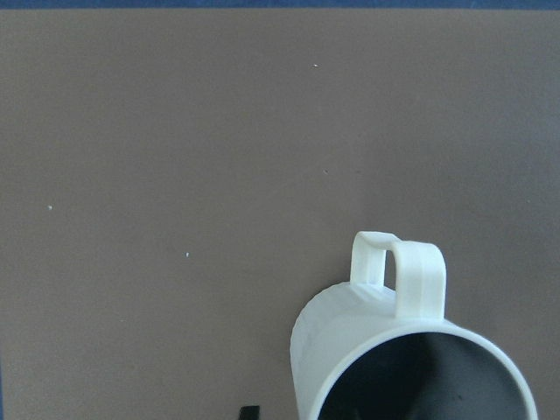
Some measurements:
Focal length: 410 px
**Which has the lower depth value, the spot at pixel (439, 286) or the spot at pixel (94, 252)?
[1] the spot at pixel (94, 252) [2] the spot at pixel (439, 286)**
[2] the spot at pixel (439, 286)

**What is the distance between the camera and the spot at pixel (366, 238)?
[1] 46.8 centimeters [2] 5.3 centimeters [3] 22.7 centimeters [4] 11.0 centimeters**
[3] 22.7 centimeters

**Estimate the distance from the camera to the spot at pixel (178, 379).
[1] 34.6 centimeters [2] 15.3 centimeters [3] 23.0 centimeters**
[3] 23.0 centimeters

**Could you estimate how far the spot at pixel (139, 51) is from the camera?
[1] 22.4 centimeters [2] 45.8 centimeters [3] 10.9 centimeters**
[1] 22.4 centimeters

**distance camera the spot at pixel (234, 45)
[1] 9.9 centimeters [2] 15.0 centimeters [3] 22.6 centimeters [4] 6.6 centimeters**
[3] 22.6 centimeters

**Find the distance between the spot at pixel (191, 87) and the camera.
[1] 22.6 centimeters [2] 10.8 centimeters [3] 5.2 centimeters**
[1] 22.6 centimeters

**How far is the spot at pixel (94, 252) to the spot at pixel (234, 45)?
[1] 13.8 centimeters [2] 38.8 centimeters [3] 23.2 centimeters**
[1] 13.8 centimeters

